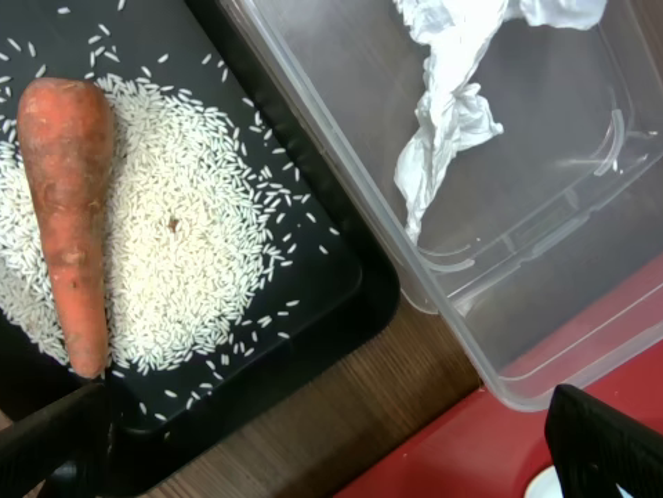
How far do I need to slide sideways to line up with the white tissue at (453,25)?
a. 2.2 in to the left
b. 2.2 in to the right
b
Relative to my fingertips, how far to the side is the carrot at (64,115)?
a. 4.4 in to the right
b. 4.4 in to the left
b
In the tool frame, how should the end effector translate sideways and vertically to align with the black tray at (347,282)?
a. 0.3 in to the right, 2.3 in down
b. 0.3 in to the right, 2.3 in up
a
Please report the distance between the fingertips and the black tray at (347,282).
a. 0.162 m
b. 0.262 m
a
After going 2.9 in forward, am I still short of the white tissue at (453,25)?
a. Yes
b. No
a
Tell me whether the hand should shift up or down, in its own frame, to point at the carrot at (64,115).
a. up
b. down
a
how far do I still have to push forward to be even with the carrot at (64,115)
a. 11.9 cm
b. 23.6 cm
a
